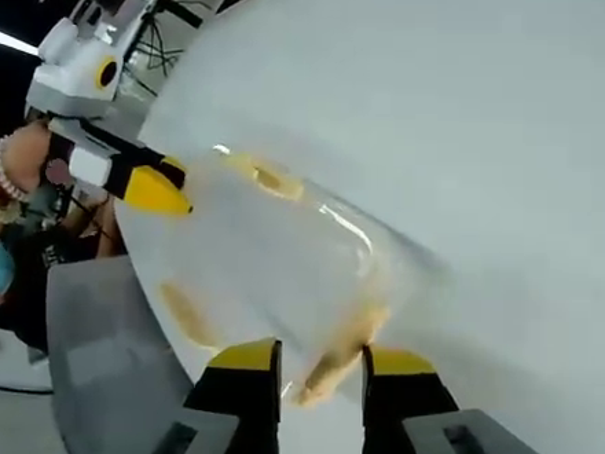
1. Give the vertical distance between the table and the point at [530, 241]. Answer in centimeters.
0.0 cm
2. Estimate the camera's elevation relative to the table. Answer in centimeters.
18.1 cm
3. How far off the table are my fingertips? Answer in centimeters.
6.1 cm
